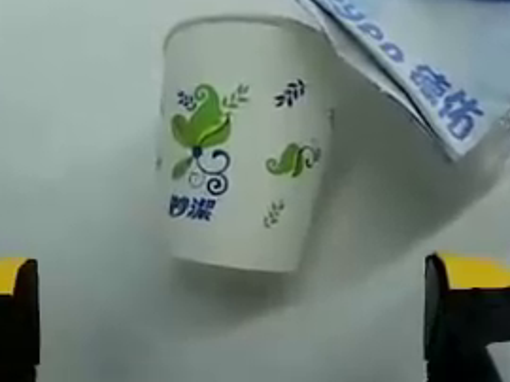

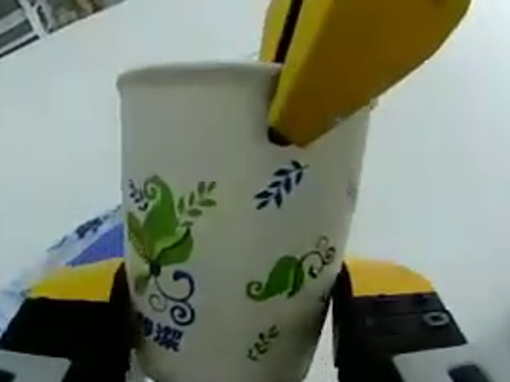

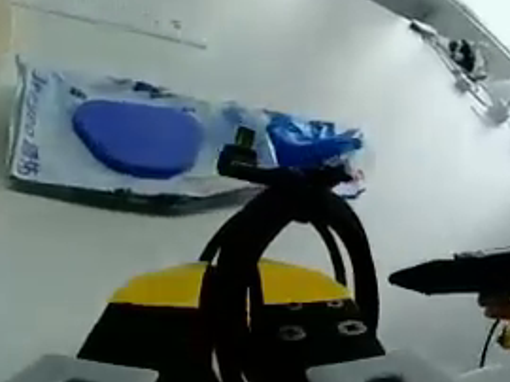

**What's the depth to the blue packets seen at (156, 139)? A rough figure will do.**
31 centimeters.

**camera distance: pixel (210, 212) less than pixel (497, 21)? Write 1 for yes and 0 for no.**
1

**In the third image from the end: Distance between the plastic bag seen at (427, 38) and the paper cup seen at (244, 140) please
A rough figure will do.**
7 centimeters.

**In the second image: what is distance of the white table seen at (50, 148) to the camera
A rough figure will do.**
51 centimeters.

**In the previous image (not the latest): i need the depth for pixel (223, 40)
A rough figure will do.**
62 centimeters.

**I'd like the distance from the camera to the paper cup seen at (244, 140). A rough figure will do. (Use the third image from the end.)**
12 centimeters.

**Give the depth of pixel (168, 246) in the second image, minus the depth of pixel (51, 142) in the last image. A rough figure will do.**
-16 centimeters.

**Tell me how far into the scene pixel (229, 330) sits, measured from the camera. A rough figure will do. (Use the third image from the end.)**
16 centimeters.

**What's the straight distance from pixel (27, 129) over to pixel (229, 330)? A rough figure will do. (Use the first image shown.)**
15 centimeters.

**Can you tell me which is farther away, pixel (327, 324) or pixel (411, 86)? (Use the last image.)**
Pixel (411, 86).

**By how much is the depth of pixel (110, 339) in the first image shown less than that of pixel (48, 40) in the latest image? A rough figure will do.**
15 centimeters.

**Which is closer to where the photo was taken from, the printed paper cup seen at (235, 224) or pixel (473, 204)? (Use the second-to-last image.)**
The printed paper cup seen at (235, 224).

